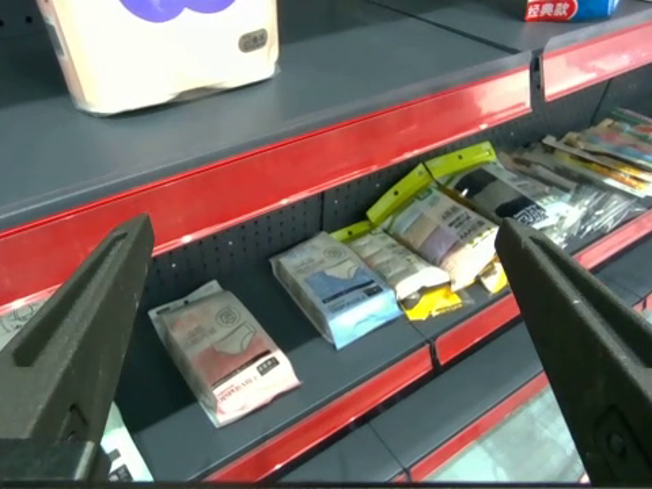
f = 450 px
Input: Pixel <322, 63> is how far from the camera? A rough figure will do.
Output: approximately 0.38 metres
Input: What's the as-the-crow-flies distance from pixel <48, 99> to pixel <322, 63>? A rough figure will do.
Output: approximately 0.22 metres
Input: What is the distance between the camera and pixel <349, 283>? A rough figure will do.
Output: approximately 0.70 metres
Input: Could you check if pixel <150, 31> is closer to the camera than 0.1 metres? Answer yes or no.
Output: no
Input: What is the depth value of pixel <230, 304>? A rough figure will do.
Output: approximately 0.68 metres
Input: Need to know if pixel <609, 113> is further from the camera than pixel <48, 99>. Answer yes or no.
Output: yes
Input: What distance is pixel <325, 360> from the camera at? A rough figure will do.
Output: approximately 0.64 metres
